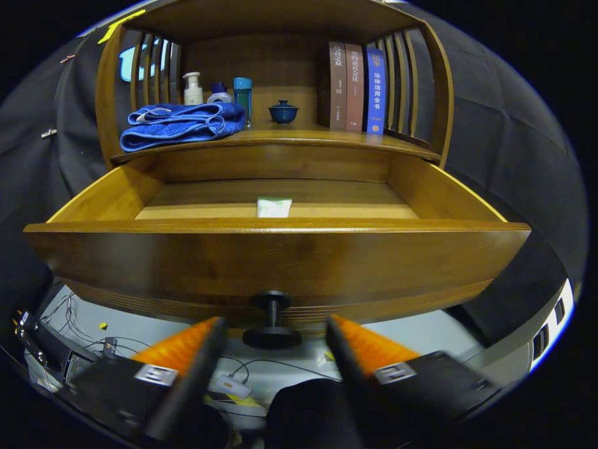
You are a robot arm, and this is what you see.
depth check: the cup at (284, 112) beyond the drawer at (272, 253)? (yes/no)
yes
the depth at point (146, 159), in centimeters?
It's about 30.6 cm away.
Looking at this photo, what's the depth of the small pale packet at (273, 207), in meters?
0.320 m.
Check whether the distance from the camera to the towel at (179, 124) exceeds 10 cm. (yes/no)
yes
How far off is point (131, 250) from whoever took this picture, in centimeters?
Roughly 10.9 cm from the viewpoint.
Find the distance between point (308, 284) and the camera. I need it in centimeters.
It's roughly 13.5 cm from the lens.
